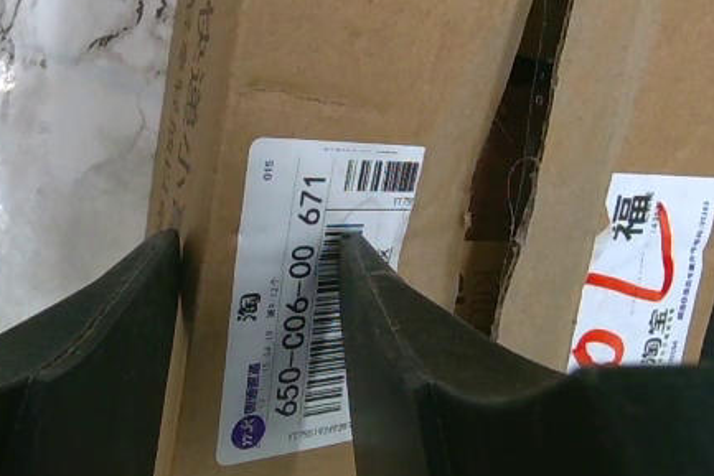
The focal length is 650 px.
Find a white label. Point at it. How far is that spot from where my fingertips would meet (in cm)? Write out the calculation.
Where the fingertips would meet: at (255, 247), depth ~ 14.9 cm
White label: at (314, 191), depth ~ 13.5 cm
Ahead = object depth - fingertip depth = 13.5 - 14.9 = -1.4 cm
Right of the fingertips ~ 1.3 cm
Down from the fingertips ~ -1.3 cm
Total distance = sqrt(ahead**2 + right**2 + down**2) = sqrt((-1.4)**2 + 1.3**2 + (-1.3)**2) = 2.3 cm
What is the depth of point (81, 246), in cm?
21.7
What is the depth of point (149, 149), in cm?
21.8
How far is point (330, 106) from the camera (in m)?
0.132
